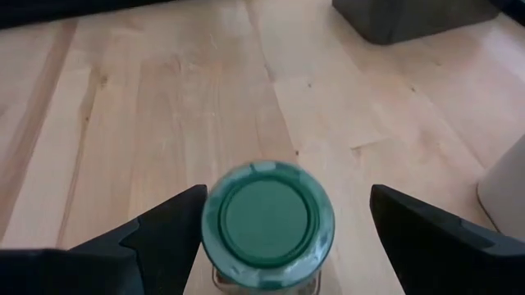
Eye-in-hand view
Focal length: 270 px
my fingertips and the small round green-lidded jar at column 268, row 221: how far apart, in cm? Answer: 2.3 cm
